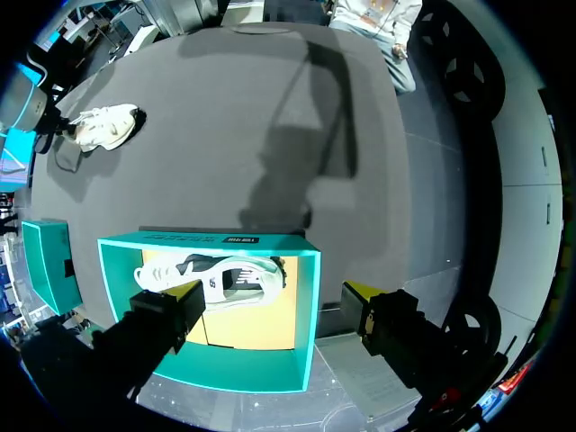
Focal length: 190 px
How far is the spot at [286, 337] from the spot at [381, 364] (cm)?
22.5 cm.
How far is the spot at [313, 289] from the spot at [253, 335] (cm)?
24.4 cm.
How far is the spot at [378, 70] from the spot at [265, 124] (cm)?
38.5 cm.
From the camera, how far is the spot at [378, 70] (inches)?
14.7 in.
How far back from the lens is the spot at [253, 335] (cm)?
37.3 cm.
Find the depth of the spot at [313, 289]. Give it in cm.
24.2 cm.
